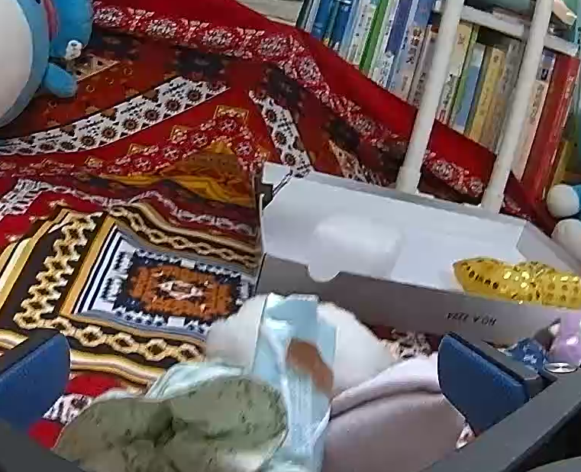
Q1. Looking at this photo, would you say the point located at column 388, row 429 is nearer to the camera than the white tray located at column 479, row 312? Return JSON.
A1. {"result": true}

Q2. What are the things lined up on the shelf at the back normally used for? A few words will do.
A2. Reading

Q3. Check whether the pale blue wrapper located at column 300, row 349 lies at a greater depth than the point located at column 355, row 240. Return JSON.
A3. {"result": false}

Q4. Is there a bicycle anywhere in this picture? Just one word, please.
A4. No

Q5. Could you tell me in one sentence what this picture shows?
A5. A gripper's view of a patterned red blanket with an open box, a shiny gold item, a pale blue packet and soft items on it, with a row of books behind.

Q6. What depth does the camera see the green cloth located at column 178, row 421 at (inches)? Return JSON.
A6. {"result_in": 7.1}

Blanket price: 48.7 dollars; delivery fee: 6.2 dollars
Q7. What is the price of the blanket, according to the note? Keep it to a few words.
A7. 48.7 dollars

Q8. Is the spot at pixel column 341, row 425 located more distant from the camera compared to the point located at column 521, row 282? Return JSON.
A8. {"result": false}

